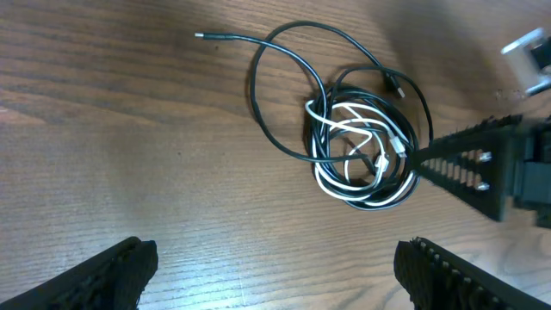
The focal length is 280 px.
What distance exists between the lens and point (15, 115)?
19.6cm

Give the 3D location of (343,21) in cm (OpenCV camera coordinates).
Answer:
(7.6, -15.4, 31.9)

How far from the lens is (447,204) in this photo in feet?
1.199

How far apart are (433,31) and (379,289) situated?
1.123 ft

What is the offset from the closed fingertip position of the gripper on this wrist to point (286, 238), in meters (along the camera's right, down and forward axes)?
(0.009, 0.048, 0.177)

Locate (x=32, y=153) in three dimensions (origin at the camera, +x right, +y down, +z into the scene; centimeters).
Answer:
(-17.6, -0.1, 19.8)

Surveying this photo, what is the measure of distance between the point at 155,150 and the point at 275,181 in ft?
0.363

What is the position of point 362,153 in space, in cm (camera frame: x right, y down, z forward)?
(9.4, -0.2, 31.2)

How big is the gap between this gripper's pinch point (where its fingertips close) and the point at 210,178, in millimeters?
163

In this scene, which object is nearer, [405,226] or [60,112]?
[60,112]

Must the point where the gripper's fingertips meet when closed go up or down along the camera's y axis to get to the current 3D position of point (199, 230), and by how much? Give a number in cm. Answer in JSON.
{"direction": "down", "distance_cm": 3.1}

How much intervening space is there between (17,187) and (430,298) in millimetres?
254

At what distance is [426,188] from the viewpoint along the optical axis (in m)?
0.352

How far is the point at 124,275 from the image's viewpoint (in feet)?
0.264

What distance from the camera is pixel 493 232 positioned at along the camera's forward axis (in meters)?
0.399

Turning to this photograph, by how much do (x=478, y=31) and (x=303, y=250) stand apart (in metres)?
0.423

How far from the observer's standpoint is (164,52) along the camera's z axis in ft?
0.785

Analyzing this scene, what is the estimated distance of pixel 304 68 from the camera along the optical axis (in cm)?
29.3

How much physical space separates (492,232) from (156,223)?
0.447 meters

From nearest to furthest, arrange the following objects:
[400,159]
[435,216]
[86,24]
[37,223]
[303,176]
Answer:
[37,223]
[86,24]
[303,176]
[400,159]
[435,216]

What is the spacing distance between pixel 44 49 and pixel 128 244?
0.676 feet

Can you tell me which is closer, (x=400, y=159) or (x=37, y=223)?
(x=37, y=223)

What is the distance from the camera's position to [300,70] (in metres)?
0.291

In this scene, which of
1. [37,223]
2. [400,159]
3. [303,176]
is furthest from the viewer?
[400,159]

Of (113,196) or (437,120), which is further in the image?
(437,120)

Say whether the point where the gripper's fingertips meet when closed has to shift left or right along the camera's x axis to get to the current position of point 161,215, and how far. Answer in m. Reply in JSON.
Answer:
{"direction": "left", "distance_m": 0.095}

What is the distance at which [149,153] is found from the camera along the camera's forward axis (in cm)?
22.9
